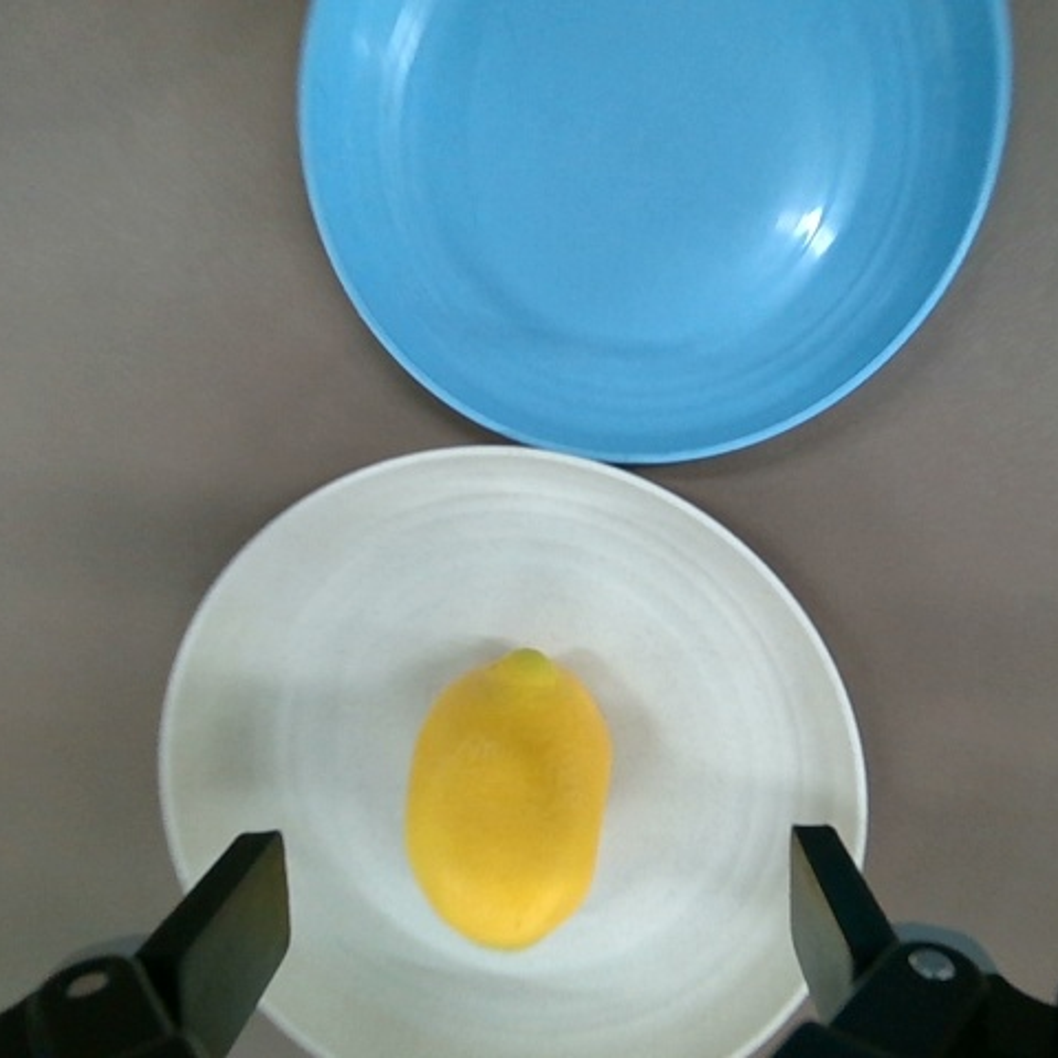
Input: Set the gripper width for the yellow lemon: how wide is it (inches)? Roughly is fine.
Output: 2
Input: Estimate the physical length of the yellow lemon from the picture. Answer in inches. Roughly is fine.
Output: 3
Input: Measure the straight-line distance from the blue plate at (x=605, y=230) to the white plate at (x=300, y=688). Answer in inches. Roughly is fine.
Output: 7
